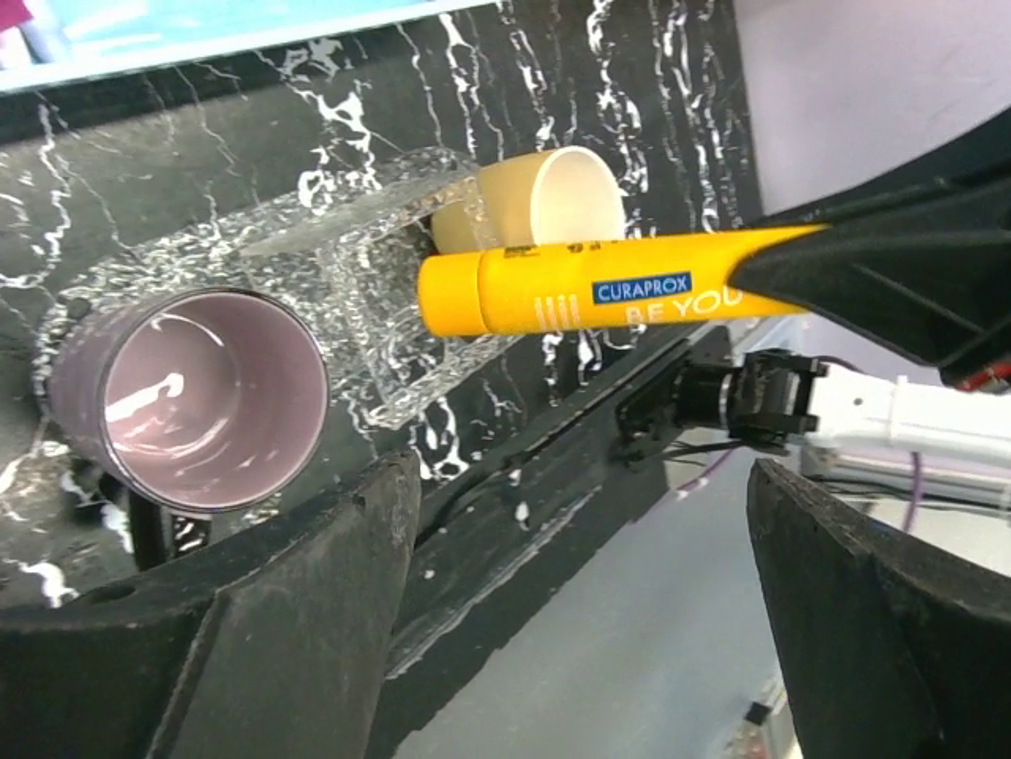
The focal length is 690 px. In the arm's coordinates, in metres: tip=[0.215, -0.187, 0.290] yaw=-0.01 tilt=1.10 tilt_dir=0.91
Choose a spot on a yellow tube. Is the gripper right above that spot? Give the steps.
Yellow tube: at (646, 280)
Where the gripper would land: (152, 390)
Offset right in the image ≈ 0.071 m
Offset up in the image ≈ 0.045 m
Image right, in the arm's axes = (cos(yaw), sin(yaw)) = (cos(-0.01), sin(-0.01)) = (1.000, -0.010)
Image up, in the arm's axes = (-sin(yaw), cos(yaw)) = (0.010, 1.000)
Move = offset right × image right + offset up × image up = 0.071 × (1.000, -0.010) + 0.045 × (0.010, 1.000) = (0.071, 0.044) m
New position = tip + move = (0.215, -0.187) + (0.071, 0.044) = (0.286, -0.143) m
Distance to move = √(0.071² + 0.044²) = 0.084 m
Lined up (within 0.02 m)? 0.084 ≥ 0.02, so no
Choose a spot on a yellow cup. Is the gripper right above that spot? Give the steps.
Yellow cup: at (550, 190)
Where the gripper would land: (152, 390)
Offset right in the image ≈ 0.176 m
Offset up in the image ≈ 0.106 m
Image right, in the arm's axes = (cos(yaw), sin(yaw)) = (cos(-0.01), sin(-0.01)) = (1.000, -0.010)
Image up, in the arm's axes = (-sin(yaw), cos(yaw)) = (0.010, 1.000)
Move = offset right × image right + offset up × image up = 0.176 × (1.000, -0.010) + 0.106 × (0.010, 1.000) = (0.177, 0.104) m
New position = tip + move = (0.215, -0.187) + (0.177, 0.104) = (0.392, -0.083) m
Distance to move = √(0.177² + 0.104²) = 0.205 m
Lined up (within 0.02 m)? 0.205 ≥ 0.02, so no
